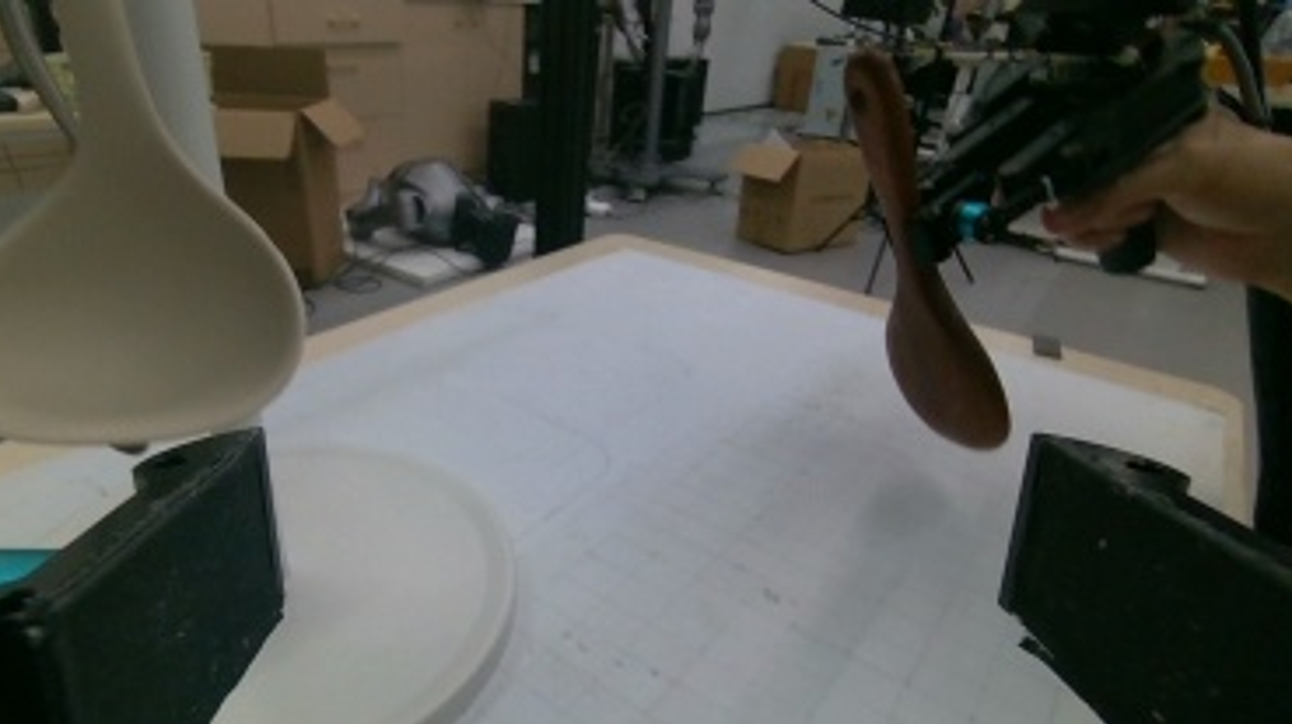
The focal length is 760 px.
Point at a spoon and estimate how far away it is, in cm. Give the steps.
Position in the image: (124, 323)
Edges: (35, 211), (300, 313)
Apparent size = √((300 − 35)² + (313 − 211)²) = 284 px
Actual size ≈ 7.0 cm
Depth = focal length × actual size / apparent size = 760 × 7.0 / 284 = 18.7 cm
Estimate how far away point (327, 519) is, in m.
0.352
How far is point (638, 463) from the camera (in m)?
0.427
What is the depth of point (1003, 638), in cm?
32.0
